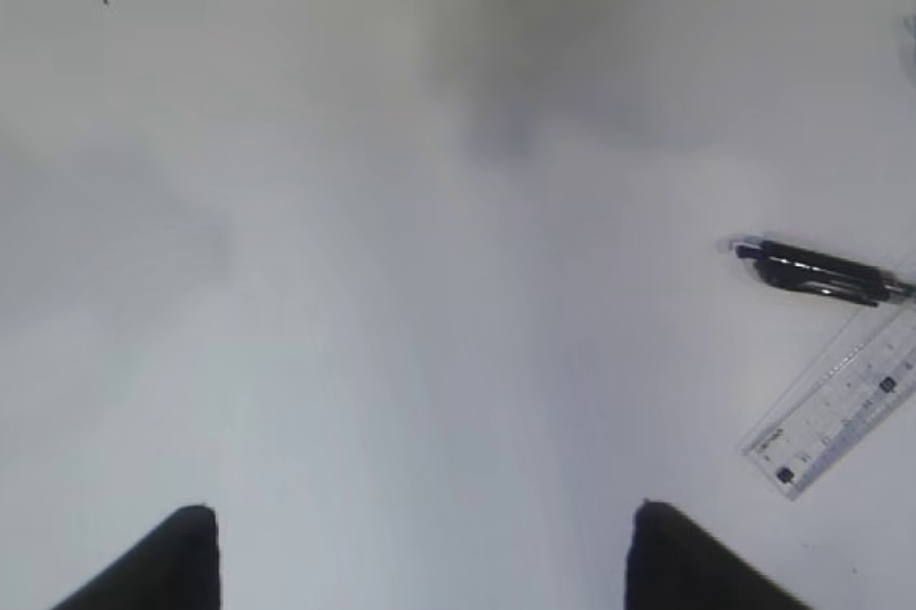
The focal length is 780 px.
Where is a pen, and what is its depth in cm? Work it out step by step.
Location: (812, 271)
Endpoints: (815, 295), (826, 253)
Apparent size = sqrt((826 - 815)**2 + (295 - 253)**2) = 43 px
True size ~ 1.6 cm
Depth = focal length * true size / apparent size = 780 * 1.6 / 43 = 29.0 cm
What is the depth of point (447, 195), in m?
0.292
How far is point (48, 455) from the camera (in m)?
0.301
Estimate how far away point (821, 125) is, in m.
0.290
